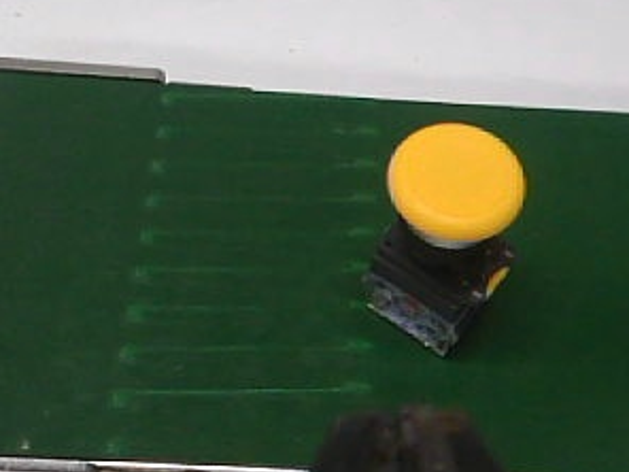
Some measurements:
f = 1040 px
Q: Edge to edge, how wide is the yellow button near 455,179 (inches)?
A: around 1.5 in
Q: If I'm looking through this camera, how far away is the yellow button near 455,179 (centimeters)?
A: around 28.5 cm
